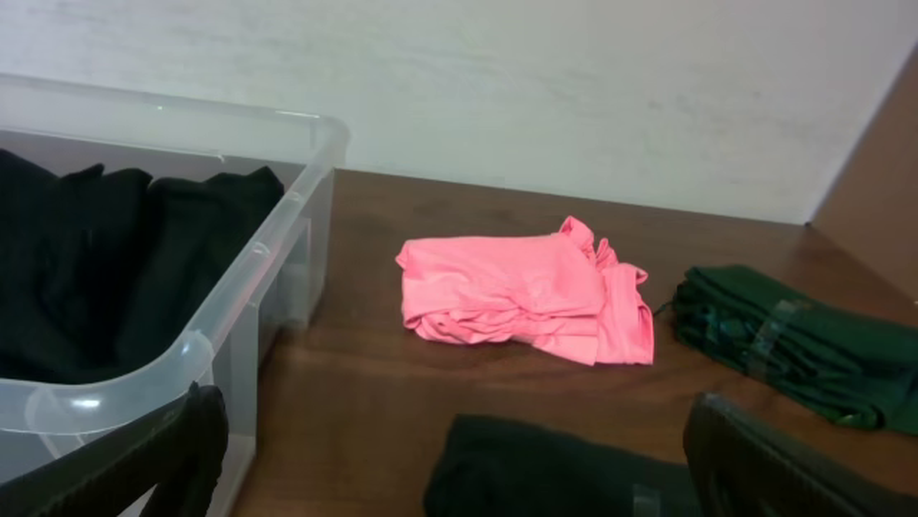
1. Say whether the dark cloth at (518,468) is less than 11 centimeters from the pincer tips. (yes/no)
No
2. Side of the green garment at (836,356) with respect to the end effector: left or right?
right
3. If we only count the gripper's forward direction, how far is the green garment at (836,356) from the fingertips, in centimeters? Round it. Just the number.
20
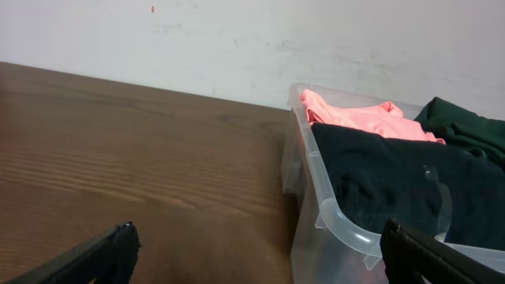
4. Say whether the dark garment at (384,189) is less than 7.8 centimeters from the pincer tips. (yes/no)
No
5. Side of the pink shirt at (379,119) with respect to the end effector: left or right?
right
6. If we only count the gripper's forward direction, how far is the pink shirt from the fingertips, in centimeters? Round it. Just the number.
23
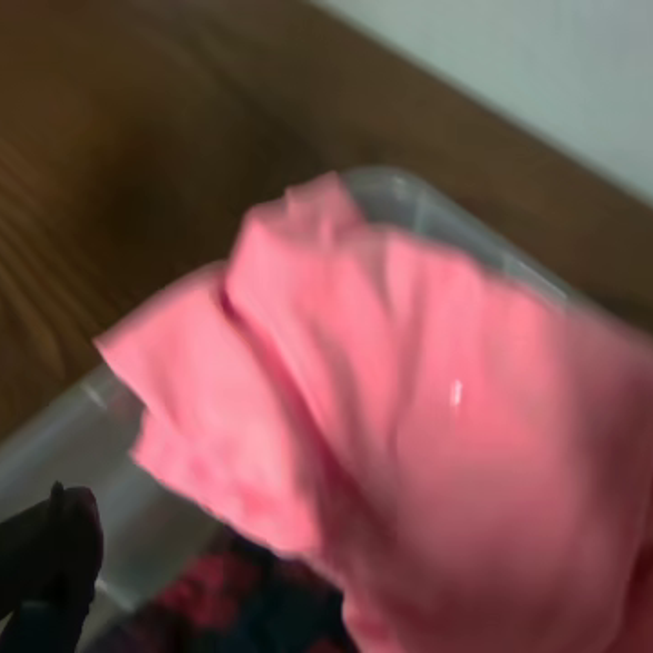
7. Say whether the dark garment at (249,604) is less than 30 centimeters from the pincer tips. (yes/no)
Yes
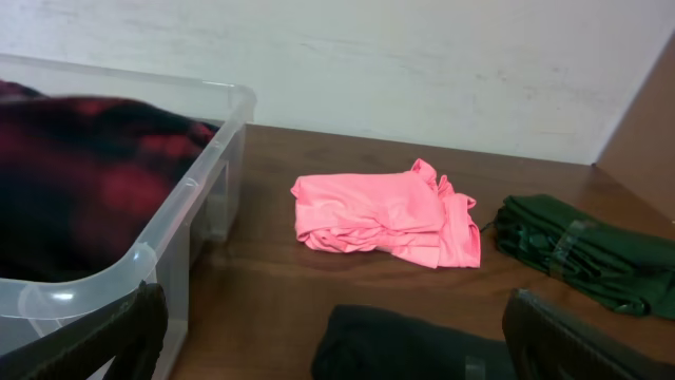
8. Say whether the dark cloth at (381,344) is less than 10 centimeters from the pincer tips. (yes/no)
No
